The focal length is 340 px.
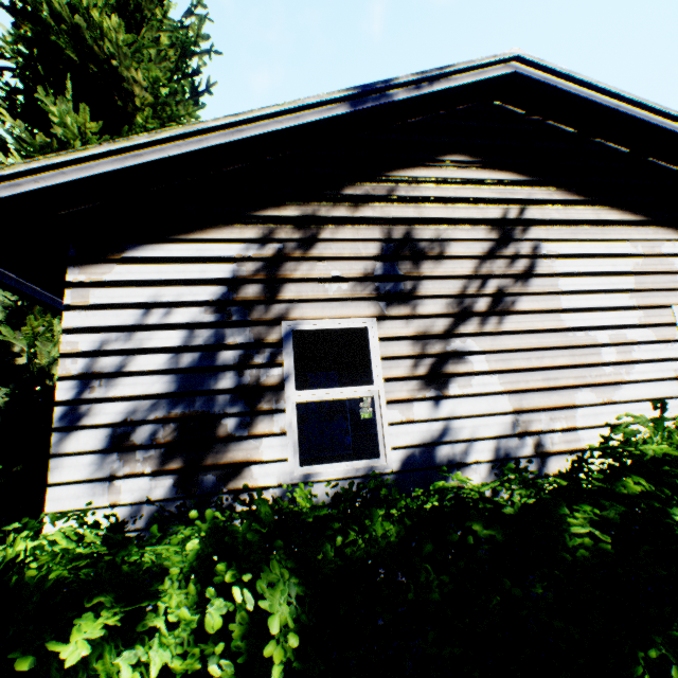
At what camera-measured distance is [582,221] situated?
452 cm

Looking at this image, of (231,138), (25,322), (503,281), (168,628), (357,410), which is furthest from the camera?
(357,410)

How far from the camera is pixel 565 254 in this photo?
436 cm

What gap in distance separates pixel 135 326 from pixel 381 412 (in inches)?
104

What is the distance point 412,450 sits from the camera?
3.51 m

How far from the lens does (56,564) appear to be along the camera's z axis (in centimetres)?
142

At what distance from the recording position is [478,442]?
3635 millimetres

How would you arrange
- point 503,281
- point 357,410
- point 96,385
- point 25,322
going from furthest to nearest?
point 357,410
point 25,322
point 503,281
point 96,385

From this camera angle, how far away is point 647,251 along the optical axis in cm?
458

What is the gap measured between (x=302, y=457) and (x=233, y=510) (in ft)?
35.5

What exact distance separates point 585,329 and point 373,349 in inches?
106

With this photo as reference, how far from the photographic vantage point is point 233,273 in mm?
3643

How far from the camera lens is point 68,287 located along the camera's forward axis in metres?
3.36

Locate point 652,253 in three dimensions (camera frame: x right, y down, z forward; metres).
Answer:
(4.23, -1.15, 4.58)

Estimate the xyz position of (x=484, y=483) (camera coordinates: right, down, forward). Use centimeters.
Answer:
(113, 112, 262)

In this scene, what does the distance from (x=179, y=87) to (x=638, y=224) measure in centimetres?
1528

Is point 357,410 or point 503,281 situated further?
point 357,410

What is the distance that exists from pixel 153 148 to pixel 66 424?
2.70 metres

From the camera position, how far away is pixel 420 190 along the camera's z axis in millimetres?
4242

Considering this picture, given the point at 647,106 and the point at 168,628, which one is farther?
the point at 647,106

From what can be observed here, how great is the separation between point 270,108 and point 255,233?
1.24 meters

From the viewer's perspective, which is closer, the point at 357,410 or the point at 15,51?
the point at 15,51

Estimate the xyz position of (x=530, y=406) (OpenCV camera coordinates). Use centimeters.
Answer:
(215, 76, 382)
